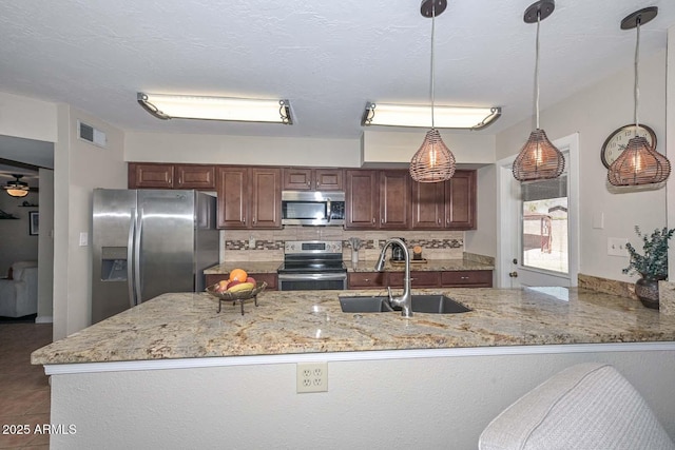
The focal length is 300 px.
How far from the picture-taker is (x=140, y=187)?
3.38 meters

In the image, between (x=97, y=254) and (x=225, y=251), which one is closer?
(x=97, y=254)

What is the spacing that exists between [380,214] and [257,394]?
8.91 feet

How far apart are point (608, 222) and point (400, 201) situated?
1.97 m

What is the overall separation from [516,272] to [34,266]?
6621 mm

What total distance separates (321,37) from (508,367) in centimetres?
189

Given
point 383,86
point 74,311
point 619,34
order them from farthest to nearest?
1. point 74,311
2. point 383,86
3. point 619,34

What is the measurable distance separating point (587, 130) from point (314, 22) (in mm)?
2094

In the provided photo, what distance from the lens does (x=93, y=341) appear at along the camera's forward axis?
112cm

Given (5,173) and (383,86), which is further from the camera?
(5,173)

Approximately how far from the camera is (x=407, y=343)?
117cm

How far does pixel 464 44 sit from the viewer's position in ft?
5.61

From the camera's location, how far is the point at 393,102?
8.22ft

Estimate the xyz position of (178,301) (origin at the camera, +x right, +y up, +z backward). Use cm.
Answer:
(-91, -44, -169)

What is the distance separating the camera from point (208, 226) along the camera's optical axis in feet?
10.6

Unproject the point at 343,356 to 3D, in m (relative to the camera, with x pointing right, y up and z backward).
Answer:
(0.02, -0.53, -1.19)

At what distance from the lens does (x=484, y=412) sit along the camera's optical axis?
125cm

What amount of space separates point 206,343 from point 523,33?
2.17 meters

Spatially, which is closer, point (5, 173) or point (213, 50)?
point (213, 50)

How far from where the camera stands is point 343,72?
2.02 m

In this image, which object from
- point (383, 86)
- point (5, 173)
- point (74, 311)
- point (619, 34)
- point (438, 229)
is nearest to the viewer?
point (619, 34)

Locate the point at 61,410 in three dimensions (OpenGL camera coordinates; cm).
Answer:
(-101, -68, -108)

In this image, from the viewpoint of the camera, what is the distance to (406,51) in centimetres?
177
